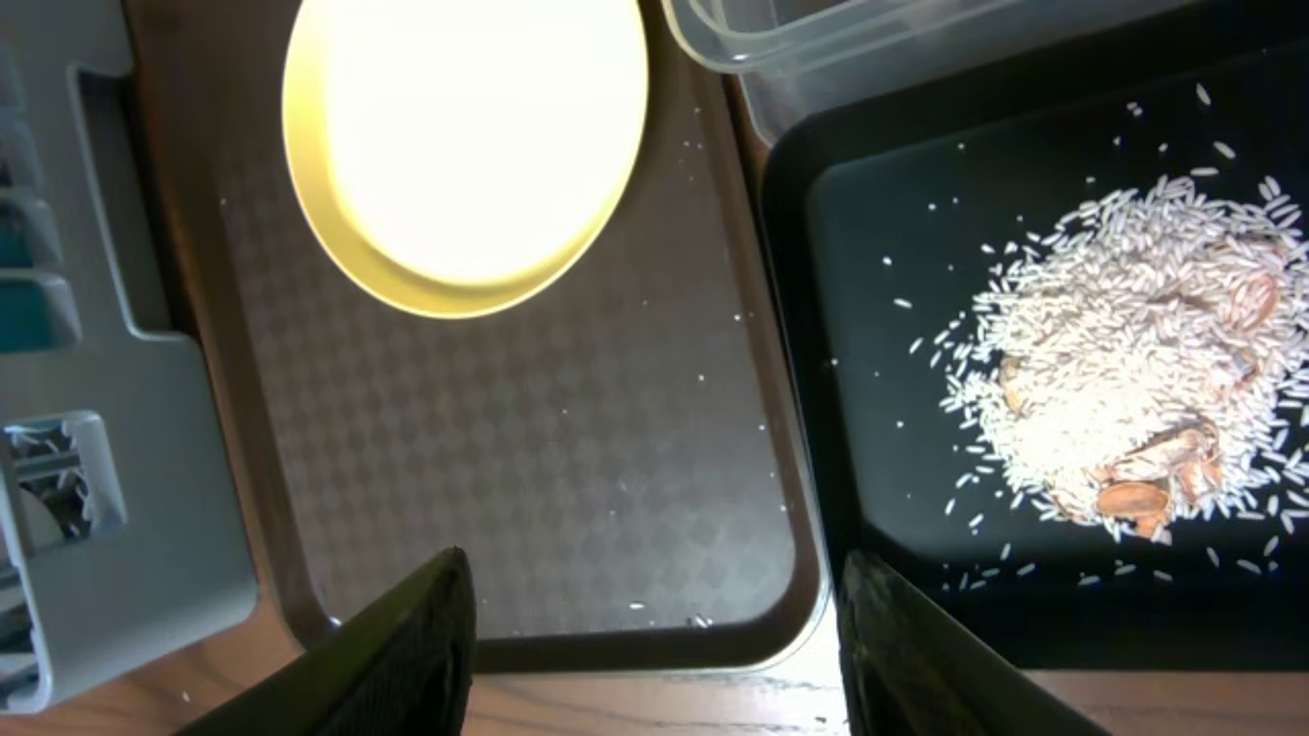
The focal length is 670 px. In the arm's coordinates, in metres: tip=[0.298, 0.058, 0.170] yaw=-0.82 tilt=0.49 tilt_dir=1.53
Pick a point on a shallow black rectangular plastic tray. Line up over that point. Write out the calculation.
Shallow black rectangular plastic tray: at (984, 144)
Where the gripper would land: (802, 423)
Error right in the image ~ 0.059 m
Error up in the image ~ 0.100 m
Image right, in the arm's axes = (cos(yaw), sin(yaw)) = (cos(-0.82), sin(-0.82)) = (0.682, -0.731)
Image up, in the arm's axes = (-sin(yaw), cos(yaw)) = (0.731, 0.682)
Move = error right * image right + error up * image up = 0.059 * (0.682, -0.731) + 0.100 * (0.731, 0.682) = (0.113, 0.025) m
Target = tip + move = (0.298, 0.058) + (0.113, 0.025) = (0.411, 0.083) m
Distance to move = sqrt(0.113**2 + 0.025**2) = 0.116 m
Already lined up (within 0.02 m)? 0.116 >= 0.02, so no
